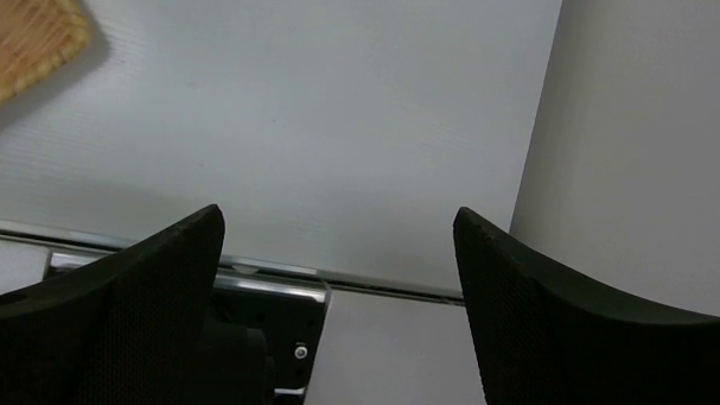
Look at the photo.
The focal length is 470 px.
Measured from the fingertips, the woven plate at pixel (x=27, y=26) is 0.25 meters away.
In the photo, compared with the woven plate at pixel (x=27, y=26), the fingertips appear lower.
